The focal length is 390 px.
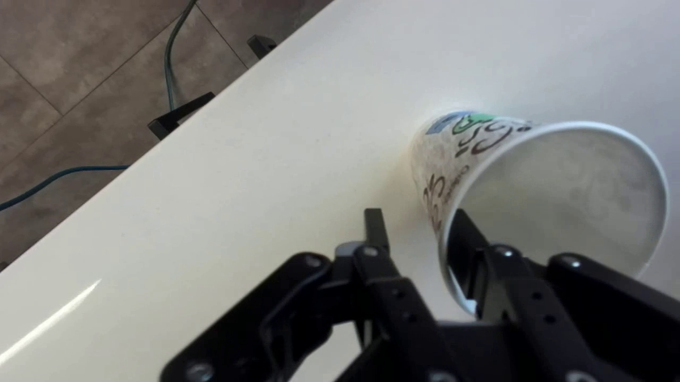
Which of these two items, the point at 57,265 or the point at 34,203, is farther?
the point at 34,203

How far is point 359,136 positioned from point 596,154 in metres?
0.127

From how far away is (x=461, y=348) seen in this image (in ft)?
0.283

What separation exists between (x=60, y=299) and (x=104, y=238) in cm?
5.6

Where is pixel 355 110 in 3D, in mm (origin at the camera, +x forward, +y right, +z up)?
(240, 8, 51)

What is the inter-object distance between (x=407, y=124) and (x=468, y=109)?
0.040 metres

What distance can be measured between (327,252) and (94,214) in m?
0.150

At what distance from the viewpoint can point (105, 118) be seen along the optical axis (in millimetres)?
1036

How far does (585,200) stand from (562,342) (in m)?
0.128

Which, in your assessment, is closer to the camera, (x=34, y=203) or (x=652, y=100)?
(x=652, y=100)

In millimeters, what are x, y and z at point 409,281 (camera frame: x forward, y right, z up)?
(103, 18, -24)

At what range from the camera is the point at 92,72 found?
3.268 feet

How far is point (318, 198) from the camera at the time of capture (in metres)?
0.257

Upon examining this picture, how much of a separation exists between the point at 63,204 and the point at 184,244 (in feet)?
3.567

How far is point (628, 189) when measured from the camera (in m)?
0.160

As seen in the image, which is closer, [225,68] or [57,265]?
[57,265]

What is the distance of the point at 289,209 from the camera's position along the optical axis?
0.844 ft

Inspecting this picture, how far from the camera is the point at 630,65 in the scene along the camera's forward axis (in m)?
0.249

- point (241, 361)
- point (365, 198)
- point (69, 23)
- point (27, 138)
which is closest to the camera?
point (241, 361)

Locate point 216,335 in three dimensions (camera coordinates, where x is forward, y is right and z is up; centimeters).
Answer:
(8.9, -2.9, -3.3)

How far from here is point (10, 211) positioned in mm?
1095

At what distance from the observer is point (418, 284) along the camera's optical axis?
0.948 ft

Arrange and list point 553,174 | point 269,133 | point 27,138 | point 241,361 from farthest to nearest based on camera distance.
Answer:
point 27,138 → point 269,133 → point 553,174 → point 241,361
